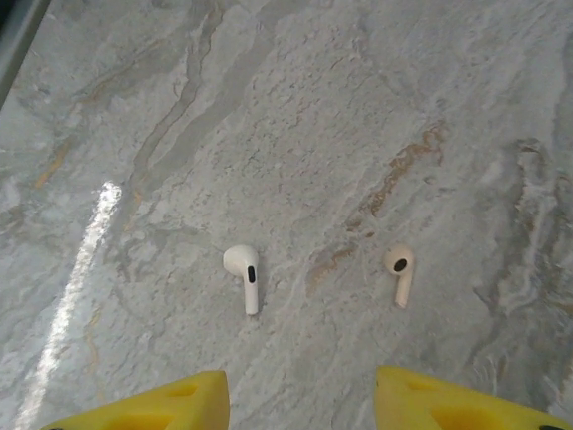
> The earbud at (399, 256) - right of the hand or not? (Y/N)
Y
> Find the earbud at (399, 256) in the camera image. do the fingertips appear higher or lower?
lower
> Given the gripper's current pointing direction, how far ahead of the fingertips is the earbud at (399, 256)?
about 9.5 centimeters
